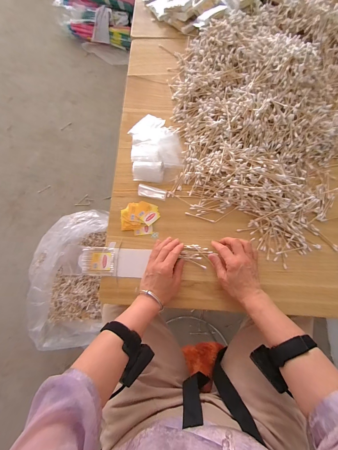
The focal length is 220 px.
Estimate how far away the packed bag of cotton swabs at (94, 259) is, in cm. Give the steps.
Edges: (78, 261), (114, 261)
Actual size ≈ 8.0 cm
Size in pixels = 114 - 78 = 36 px
Depth = focal length · actual size / size in pixels = 220 · 8.0 / 36 = 48.9 cm
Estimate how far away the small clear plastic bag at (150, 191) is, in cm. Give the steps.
Edges: (137, 189), (166, 196)
Actual size ≈ 6.9 cm
Size in pixels = √((166 - 137)² + (196 - 189)²) = 30 px
Depth = focal length · actual size / size in pixels = 220 · 6.9 / 30 = 50.6 cm
